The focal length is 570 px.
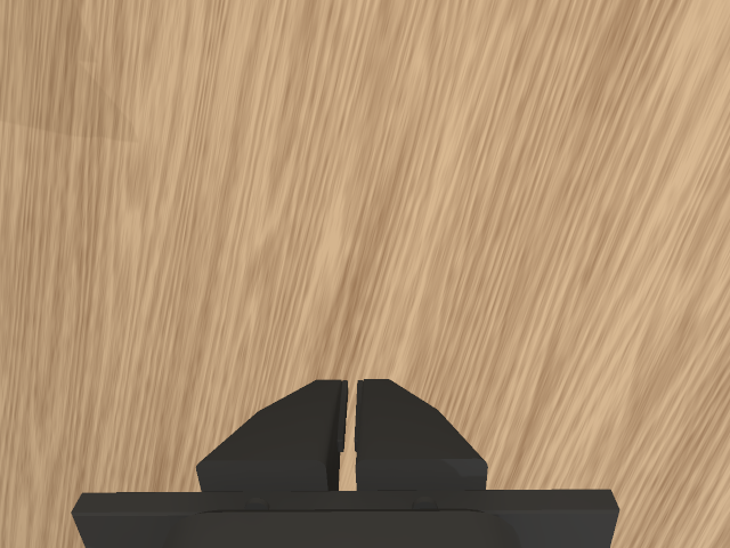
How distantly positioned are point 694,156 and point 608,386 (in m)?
0.089

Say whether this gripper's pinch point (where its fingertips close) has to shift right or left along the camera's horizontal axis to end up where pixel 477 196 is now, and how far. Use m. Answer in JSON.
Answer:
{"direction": "right", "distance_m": 0.045}

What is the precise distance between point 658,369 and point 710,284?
36 millimetres

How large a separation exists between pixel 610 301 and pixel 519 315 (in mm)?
33

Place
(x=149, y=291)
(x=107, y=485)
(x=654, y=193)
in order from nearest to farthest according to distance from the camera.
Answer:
(x=654, y=193), (x=149, y=291), (x=107, y=485)

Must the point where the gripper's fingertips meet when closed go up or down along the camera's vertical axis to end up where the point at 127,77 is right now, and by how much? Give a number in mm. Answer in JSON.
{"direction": "up", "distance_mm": 108}

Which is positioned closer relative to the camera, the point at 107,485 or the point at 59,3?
the point at 59,3

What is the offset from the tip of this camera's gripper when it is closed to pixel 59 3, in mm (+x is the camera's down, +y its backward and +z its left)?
(-134, -50, 112)

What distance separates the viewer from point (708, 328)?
0.209m

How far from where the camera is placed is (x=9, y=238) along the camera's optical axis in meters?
0.245

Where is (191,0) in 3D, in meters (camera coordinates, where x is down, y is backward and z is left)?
(-0.099, -0.207, 0.063)

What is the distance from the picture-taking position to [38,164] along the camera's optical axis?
0.234m

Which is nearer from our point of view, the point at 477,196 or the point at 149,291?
the point at 477,196

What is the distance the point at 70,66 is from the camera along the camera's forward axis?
0.221m

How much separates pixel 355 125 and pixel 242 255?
0.069 m

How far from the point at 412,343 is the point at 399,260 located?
0.034 metres

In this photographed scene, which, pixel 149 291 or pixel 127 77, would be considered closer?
pixel 127 77

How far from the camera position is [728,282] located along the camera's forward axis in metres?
0.204

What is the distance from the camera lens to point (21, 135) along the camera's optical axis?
231mm

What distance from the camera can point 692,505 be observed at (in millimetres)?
228

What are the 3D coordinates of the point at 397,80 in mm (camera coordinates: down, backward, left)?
(-69, -203, -12)

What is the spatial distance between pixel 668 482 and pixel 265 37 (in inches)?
9.13

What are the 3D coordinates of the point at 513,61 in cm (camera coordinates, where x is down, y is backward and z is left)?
(-7.3, -19.6, -5.1)

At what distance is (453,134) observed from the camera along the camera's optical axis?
20.5cm

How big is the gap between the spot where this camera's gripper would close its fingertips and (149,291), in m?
0.119

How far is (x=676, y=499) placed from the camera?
0.228 metres

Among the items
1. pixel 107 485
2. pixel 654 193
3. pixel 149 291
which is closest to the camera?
pixel 654 193
